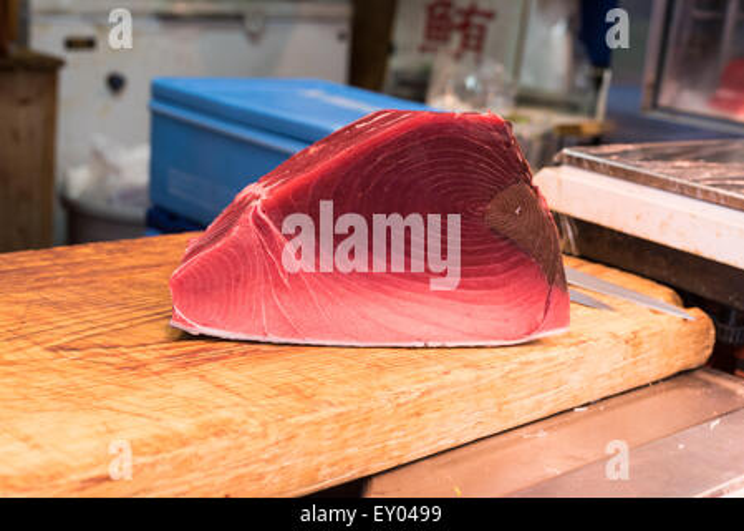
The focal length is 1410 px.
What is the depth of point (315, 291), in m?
1.144
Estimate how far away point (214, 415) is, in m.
1.000
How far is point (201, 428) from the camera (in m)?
0.986
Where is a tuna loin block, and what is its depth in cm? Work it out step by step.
Location: (383, 244)
Endpoints: (174, 274), (552, 221)
Size in the image = sqrt((552 - 174)^2 + (274 - 221)^2) = 382 px
True size ≈ 31.0 cm
Depth = focal length * true size / size in the image = 1410 * 31.0 / 382 = 114.4 cm
